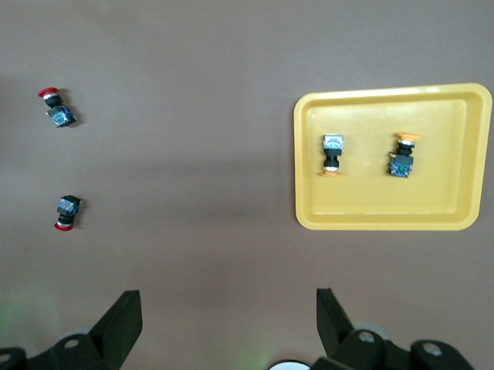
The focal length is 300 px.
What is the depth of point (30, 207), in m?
0.728
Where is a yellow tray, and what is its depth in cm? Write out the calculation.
Position in the image: (438, 198)
Endpoints: (392, 89), (392, 229)
Apparent span = 229 - 89 = 140 px
True span ≈ 26.1 cm
Distance from the camera = focal length × true span / apparent span = 300 × 26.1 / 140 = 55.9 cm
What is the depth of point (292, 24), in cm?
54.7
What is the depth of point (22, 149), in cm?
69.6
